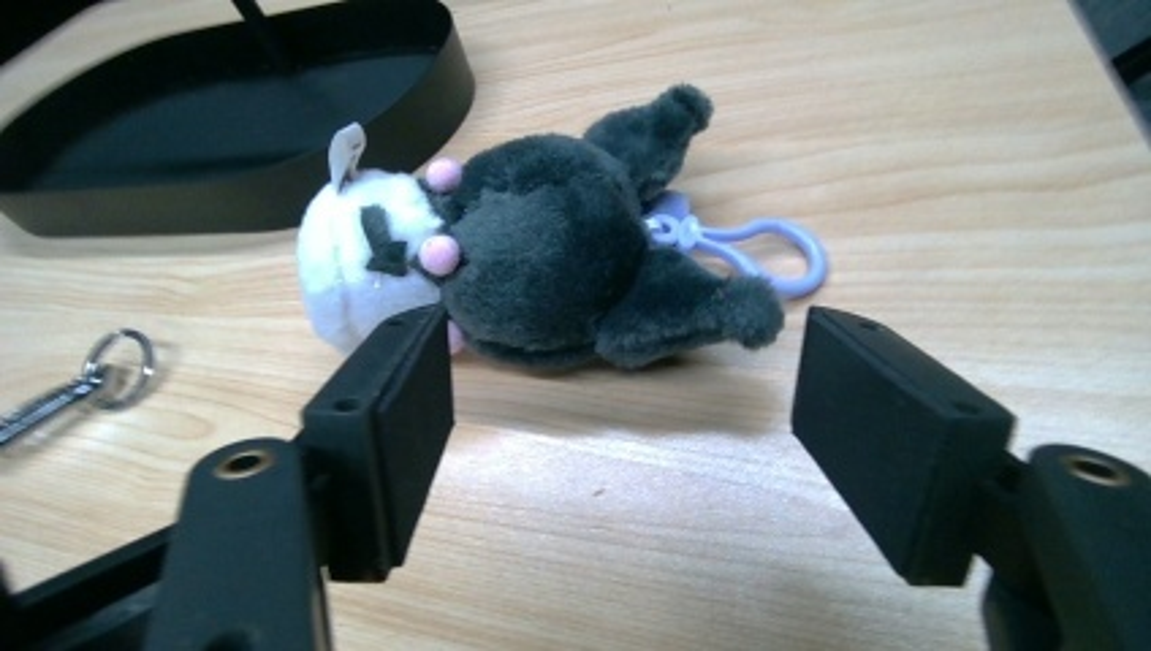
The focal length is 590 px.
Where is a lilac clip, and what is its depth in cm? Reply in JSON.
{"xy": [674, 223], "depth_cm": 17.4}
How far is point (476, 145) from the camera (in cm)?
26.0
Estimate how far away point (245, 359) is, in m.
0.21
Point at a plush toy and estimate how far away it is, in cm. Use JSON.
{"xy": [525, 234], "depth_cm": 14.5}
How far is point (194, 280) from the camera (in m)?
0.25
